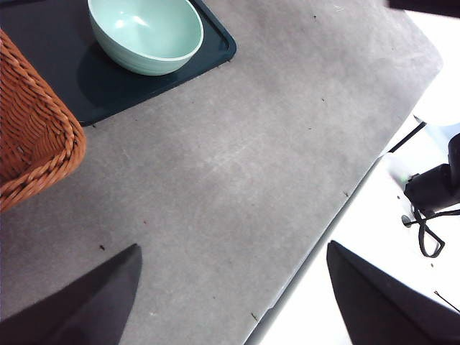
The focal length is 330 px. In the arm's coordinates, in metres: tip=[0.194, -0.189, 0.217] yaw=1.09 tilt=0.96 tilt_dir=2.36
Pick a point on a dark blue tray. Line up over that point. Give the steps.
Dark blue tray: at (52, 31)
Where the gripper would land: (145, 318)
Error right in the picture: about -0.141 m
Error up in the picture: about 0.270 m
Picture right, in the arm's axes = (cos(yaw), sin(yaw)) = (cos(1.09), sin(1.09)) = (0.462, 0.887)
Picture up, in the arm's axes = (-sin(yaw), cos(yaw)) = (-0.887, 0.462)
Move = error right * picture right + error up * picture up = -0.141 * (0.462, 0.887) + 0.270 * (-0.887, 0.462) = (-0.305, 0.000) m
Target = tip + move = (0.194, -0.189) + (-0.305, 0.000) = (-0.111, -0.189) m
Distance to move = sqrt((-0.305)^2 + 0.000^2) = 0.305 m
Already lined up (within 0.02 m)? 0.305 >= 0.02, so no
